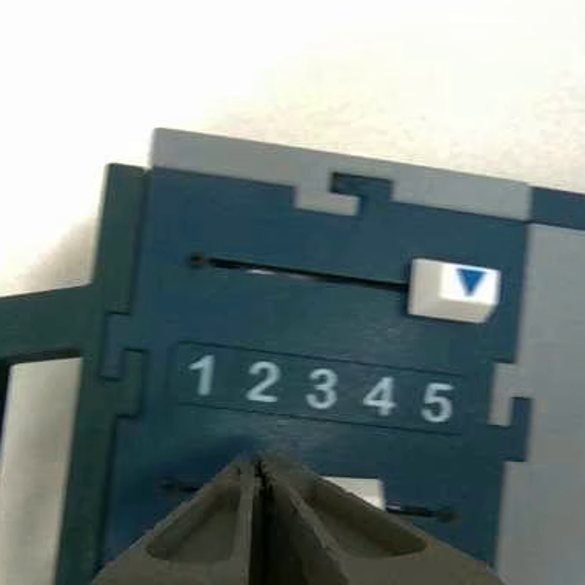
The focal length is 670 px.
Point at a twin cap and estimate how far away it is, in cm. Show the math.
Location: (453, 288)
Edge pixels: (409, 286), (498, 298)
Apparent size = sqrt((498 - 409)**2 + (298 - 286)**2) = 90 px
Actual size ~ 2.0 cm
Depth = focal length * actual size / apparent size = 670 * 2.0 / 90 = 14.9 cm
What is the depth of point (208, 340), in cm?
16.4
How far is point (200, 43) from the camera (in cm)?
25.3
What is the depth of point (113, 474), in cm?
16.1
